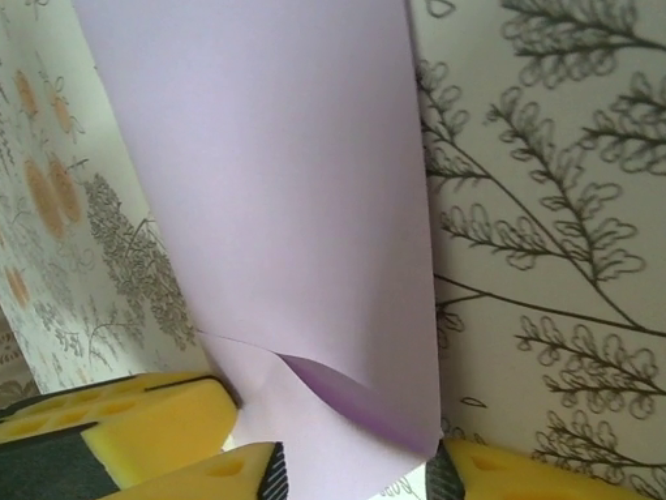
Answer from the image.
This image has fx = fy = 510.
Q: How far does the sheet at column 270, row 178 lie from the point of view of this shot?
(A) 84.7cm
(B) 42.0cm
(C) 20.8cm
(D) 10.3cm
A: D
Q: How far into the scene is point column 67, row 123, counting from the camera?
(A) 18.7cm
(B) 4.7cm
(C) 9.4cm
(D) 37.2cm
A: A
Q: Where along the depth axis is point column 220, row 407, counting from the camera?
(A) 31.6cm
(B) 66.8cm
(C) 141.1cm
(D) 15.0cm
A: D
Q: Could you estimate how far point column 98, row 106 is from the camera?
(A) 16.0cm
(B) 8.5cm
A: A
